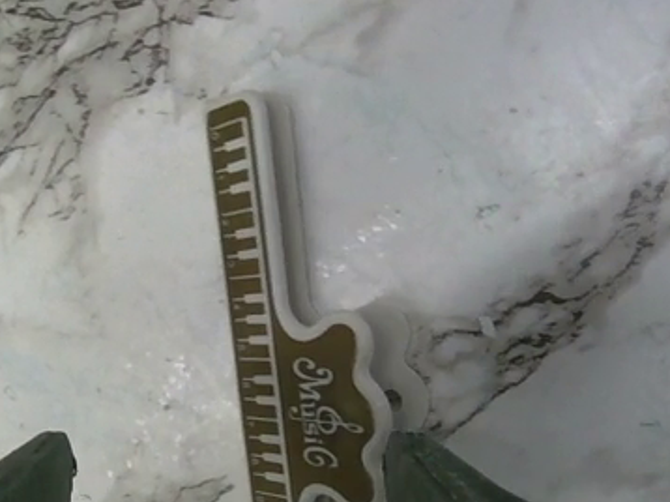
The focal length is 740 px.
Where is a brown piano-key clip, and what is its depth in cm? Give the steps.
Pixel: (287, 428)
Edges: (240, 398), (416, 377)
Size in the image = sqrt((416 - 240)^2 + (398 - 377)^2) = 177 px
Real size: about 4.3 cm
Depth = focal length * real size / size in the image = 740 * 4.3 / 177 = 18.0 cm
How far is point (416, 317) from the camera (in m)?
0.17
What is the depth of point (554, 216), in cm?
15.5
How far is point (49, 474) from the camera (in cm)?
13.4
